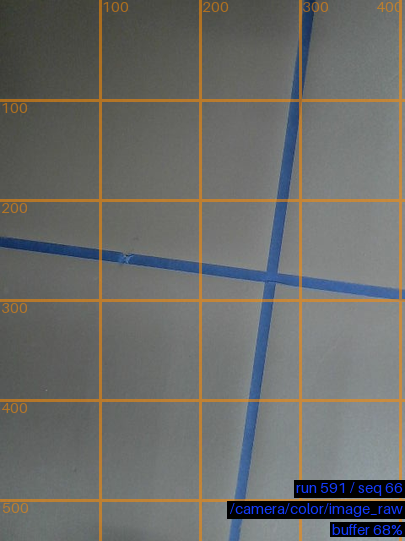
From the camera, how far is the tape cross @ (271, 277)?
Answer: 35.3 cm
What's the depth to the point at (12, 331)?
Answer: 37.0 cm
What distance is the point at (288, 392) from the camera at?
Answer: 35.7 cm
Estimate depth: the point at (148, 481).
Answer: 36.9 cm
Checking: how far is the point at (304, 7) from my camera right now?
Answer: 34.0 cm
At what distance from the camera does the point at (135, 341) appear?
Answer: 36.4 cm
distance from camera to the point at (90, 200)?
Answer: 36.0 cm
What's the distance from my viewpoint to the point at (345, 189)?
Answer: 34.6 cm
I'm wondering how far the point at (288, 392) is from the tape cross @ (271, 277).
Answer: 10.5 cm
